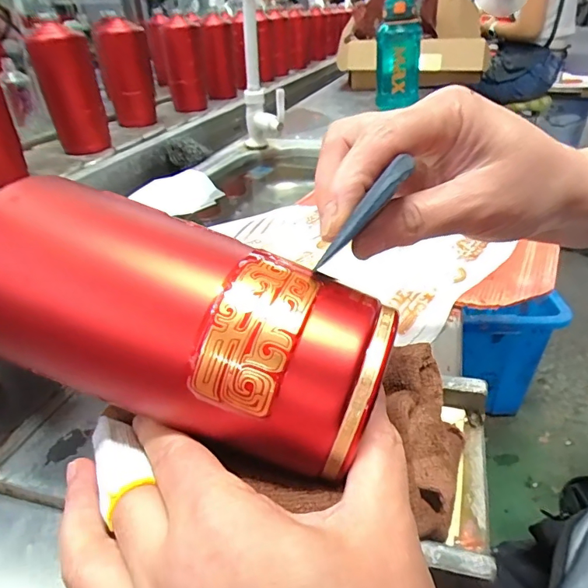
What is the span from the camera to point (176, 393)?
17.5 centimetres

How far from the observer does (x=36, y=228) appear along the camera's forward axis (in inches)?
7.23

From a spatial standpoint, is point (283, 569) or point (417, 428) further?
point (417, 428)

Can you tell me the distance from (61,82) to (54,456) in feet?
2.04

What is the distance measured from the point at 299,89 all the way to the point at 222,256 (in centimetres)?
139.1

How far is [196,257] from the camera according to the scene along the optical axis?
0.631 feet

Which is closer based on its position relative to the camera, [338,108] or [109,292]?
[109,292]

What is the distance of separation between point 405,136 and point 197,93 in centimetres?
101.1

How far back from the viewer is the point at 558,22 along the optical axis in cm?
206.9

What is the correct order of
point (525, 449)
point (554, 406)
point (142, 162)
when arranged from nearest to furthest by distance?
point (142, 162)
point (525, 449)
point (554, 406)

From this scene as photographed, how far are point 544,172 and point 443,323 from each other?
0.14 metres

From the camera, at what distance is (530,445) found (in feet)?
3.42

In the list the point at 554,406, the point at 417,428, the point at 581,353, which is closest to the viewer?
the point at 417,428

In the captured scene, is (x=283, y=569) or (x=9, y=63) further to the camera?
(x=9, y=63)

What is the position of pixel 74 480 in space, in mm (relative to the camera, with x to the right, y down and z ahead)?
(-88, 75, 185)

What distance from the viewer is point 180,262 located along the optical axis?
19.2 centimetres

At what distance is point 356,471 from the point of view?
15.6cm

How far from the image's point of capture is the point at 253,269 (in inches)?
6.74

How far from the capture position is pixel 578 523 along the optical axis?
0.25 metres

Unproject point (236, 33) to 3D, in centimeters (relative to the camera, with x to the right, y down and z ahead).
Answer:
(-15.0, -67.5, 119.3)

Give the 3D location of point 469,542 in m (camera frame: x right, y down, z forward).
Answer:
(0.070, 0.099, 0.182)

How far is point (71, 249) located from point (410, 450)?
0.17 metres

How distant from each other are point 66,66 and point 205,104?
0.48m
